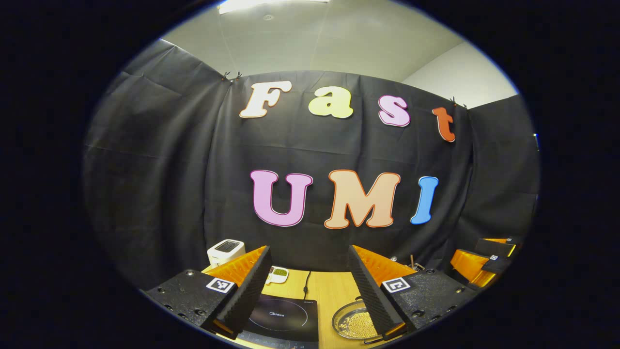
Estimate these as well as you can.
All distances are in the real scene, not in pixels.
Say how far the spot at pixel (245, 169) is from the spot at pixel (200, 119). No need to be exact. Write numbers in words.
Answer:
Forty-five centimetres
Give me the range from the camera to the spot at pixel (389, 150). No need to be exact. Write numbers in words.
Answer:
Sixty-seven centimetres
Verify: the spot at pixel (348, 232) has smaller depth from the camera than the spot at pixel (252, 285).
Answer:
No
